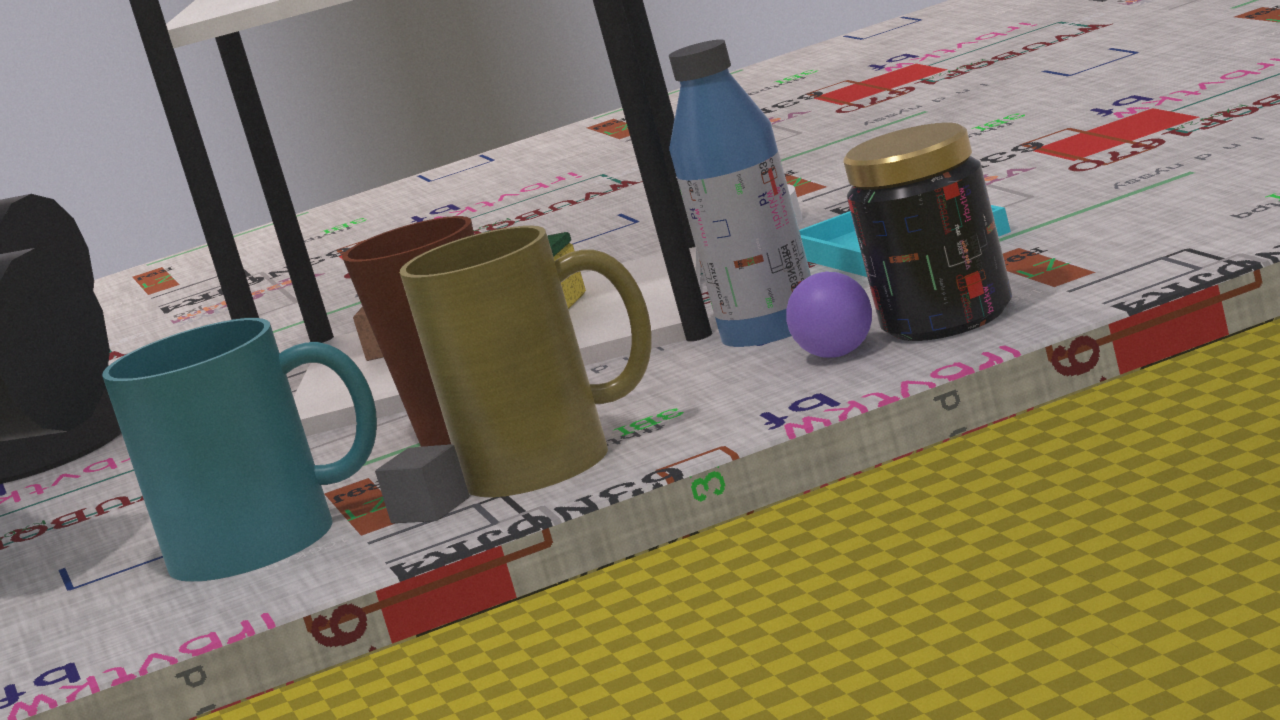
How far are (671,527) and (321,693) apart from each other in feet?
7.537

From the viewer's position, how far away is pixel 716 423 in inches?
52.35

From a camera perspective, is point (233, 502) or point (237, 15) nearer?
point (233, 502)

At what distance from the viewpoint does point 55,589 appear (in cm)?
136.1

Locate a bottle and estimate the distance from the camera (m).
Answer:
(734, 198), 1.420 m

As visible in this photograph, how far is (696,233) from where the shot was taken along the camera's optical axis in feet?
4.729

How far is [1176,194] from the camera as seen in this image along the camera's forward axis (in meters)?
1.506

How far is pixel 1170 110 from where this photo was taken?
5.578 feet

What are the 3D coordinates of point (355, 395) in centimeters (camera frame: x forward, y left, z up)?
(132.3, 13.6, -1.7)

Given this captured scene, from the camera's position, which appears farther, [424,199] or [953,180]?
[424,199]

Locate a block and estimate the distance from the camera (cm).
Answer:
[422, 484], 129.6 cm

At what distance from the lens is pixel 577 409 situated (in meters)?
1.310

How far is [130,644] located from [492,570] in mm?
166

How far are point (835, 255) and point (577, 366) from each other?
10.84 inches

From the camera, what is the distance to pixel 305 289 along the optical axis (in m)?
1.661

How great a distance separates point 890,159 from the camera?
1.340 metres

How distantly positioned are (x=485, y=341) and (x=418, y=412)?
0.134 m

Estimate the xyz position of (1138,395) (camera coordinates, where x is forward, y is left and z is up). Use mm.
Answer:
(3759, -677, -48)

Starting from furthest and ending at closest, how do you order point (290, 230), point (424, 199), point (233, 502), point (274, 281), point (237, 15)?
point (424, 199) → point (274, 281) → point (290, 230) → point (237, 15) → point (233, 502)
